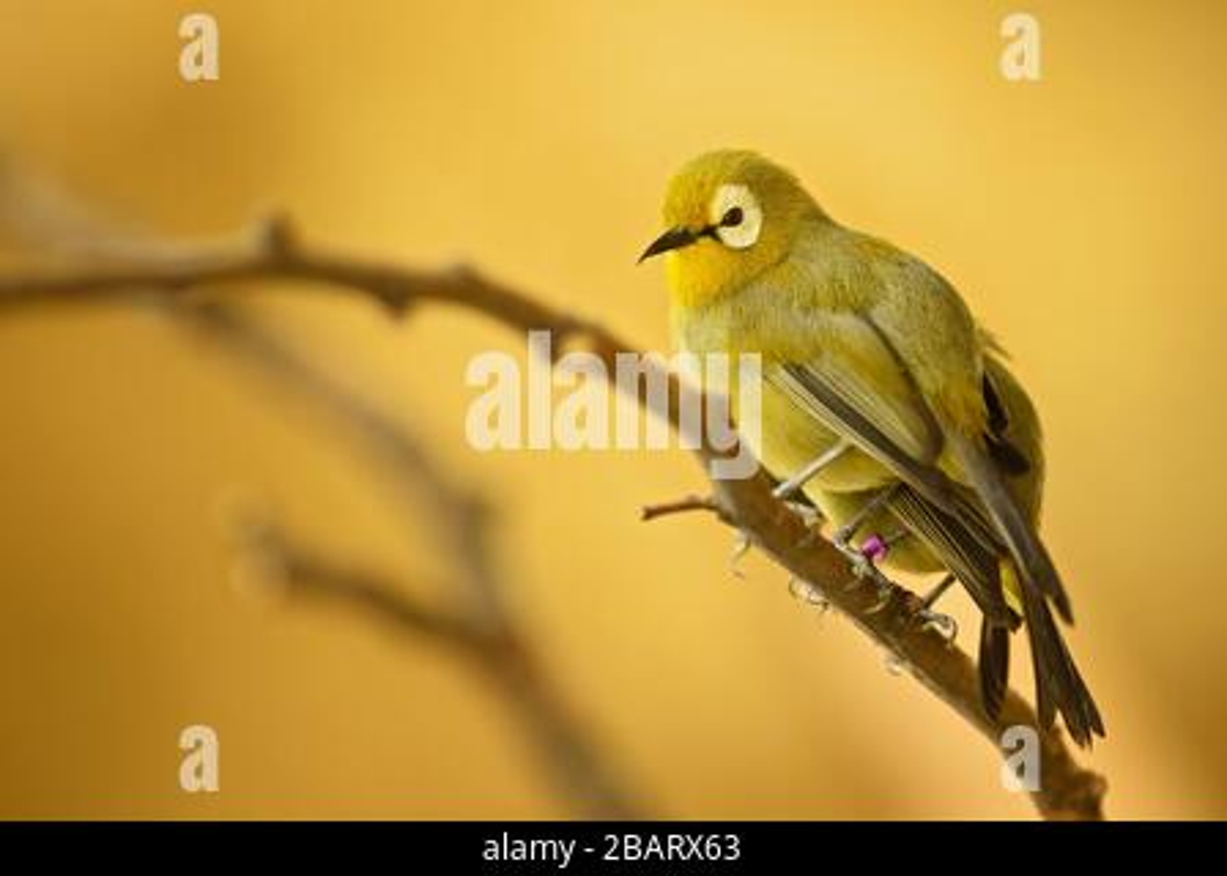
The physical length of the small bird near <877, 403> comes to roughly 11 centimetres.
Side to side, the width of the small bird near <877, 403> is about 4 centimetres.
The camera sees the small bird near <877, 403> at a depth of 38 centimetres.
